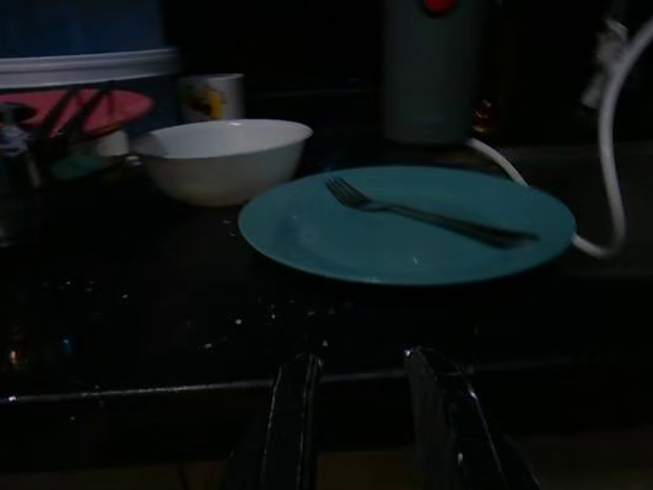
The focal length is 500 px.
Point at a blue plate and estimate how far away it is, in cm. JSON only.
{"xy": [293, 224], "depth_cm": 36.7}
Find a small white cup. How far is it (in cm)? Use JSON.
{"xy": [209, 97], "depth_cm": 63.4}
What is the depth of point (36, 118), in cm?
38.4
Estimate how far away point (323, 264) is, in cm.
28.6
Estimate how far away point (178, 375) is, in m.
0.23
